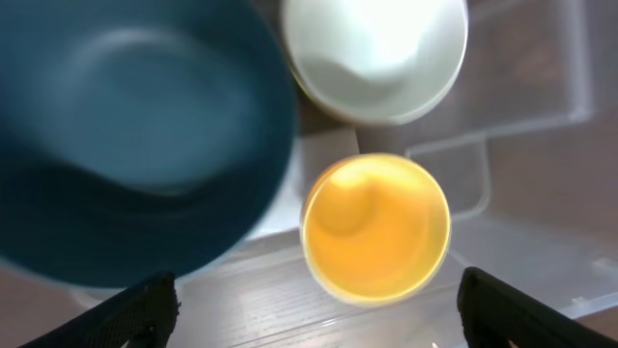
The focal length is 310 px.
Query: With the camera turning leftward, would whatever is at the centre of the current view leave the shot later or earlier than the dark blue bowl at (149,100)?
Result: earlier
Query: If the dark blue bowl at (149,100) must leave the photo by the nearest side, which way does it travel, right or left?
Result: left
